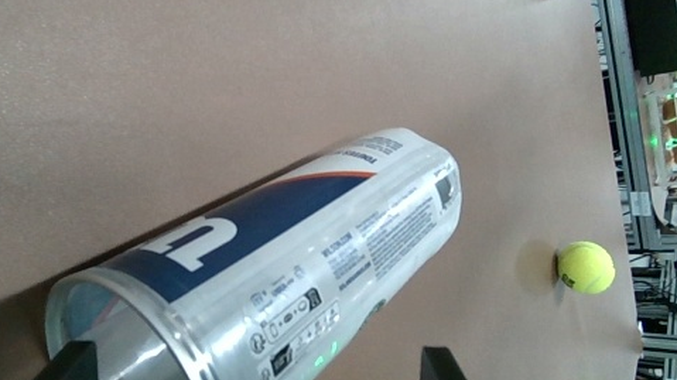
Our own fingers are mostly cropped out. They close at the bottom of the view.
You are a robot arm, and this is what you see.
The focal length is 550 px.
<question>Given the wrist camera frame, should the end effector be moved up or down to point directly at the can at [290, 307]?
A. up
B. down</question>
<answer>A</answer>
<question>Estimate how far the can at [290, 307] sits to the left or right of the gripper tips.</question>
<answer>0.9 cm right</answer>
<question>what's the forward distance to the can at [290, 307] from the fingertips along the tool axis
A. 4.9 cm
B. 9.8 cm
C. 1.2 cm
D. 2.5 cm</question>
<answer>C</answer>
